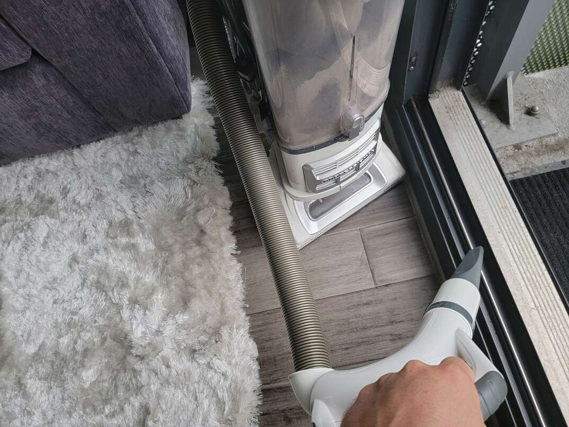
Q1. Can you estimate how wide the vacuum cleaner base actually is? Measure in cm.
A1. 26.6

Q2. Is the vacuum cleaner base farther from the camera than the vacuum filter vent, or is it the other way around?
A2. vacuum cleaner base

